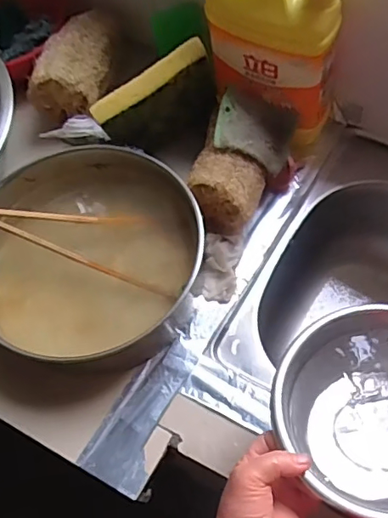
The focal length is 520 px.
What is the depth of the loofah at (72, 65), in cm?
68.6
